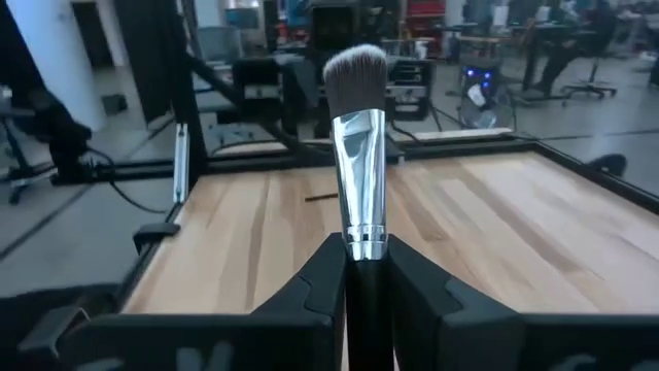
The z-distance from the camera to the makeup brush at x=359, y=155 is 0.10 m.
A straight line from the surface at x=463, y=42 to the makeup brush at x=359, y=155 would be 4.74 m long.
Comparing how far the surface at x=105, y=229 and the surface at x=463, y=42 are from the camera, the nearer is the surface at x=105, y=229.
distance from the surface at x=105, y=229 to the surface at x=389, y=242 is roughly 2.60 m
